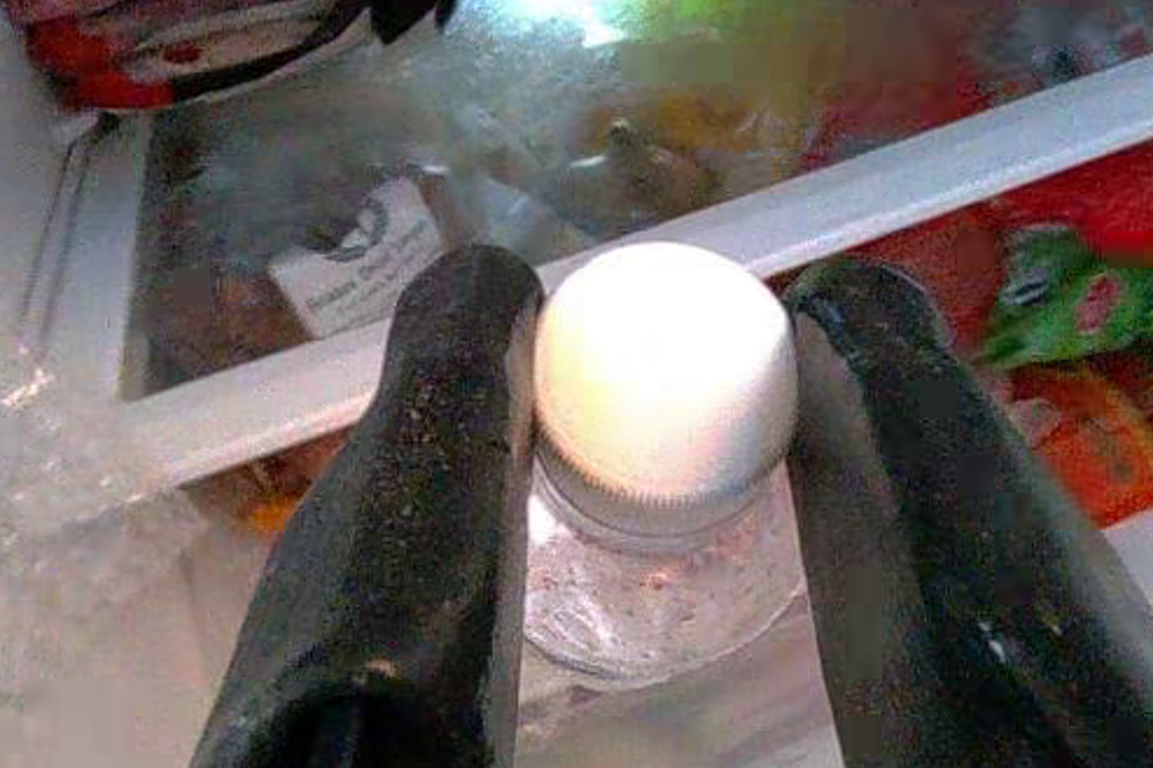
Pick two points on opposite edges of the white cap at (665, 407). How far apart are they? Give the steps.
True size ≈ 2.9 cm
Endpoints: (665, 243), (665, 533)
Size in pixels = 533 - 243 = 290 px
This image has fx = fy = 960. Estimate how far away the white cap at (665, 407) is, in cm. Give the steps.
Depth = focal length × true size / size in pixels = 960 × 2.9 / 290 = 9.6 cm
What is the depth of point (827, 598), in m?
0.08
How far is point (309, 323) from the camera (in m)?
0.24
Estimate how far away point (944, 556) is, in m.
0.06
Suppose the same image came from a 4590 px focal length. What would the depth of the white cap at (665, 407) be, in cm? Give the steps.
Depth = focal length × true size / size in pixels = 4590 × 2.9 / 290 = 45.9 cm
